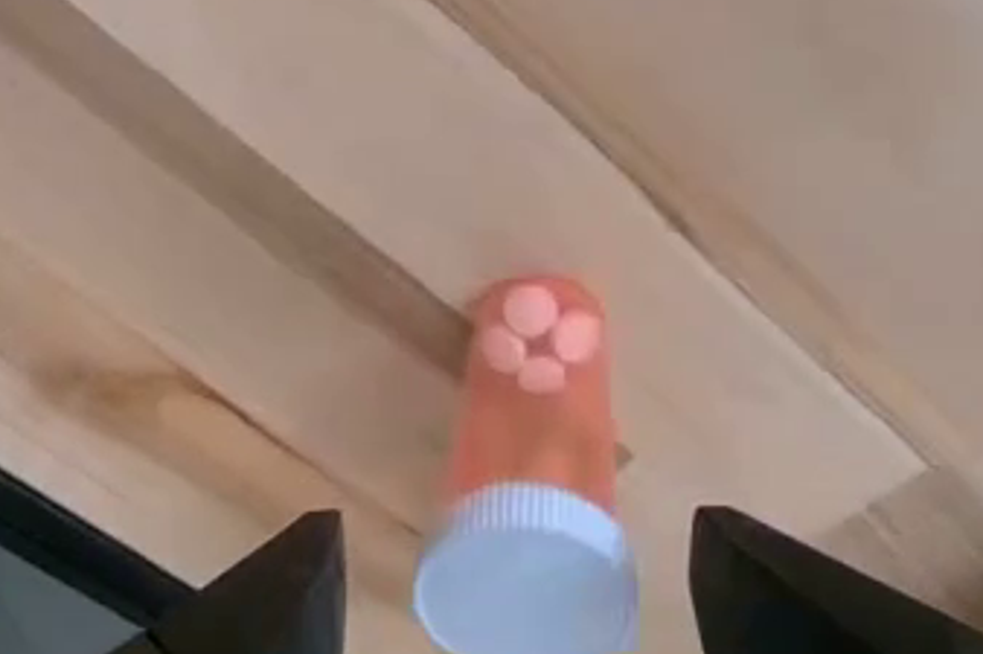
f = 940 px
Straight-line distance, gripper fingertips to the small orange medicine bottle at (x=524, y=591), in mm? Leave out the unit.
6
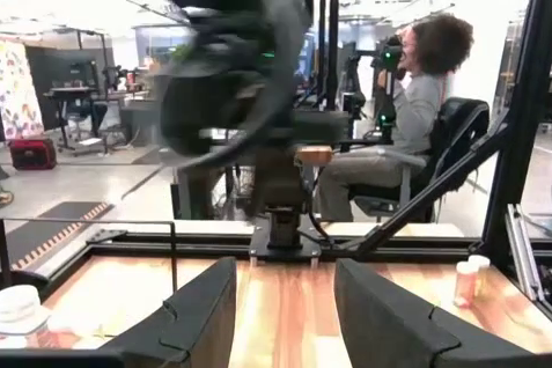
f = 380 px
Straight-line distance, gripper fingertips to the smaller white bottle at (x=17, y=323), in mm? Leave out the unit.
346
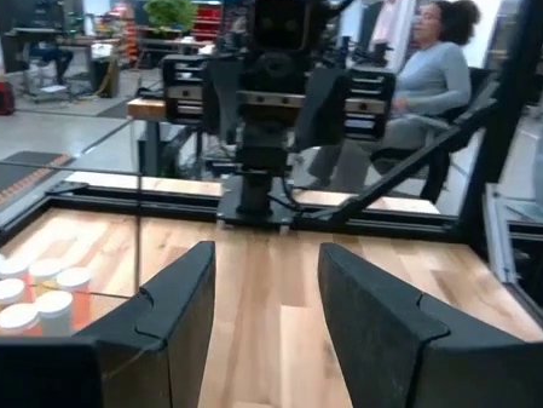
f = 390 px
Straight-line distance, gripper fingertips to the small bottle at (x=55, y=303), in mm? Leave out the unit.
271
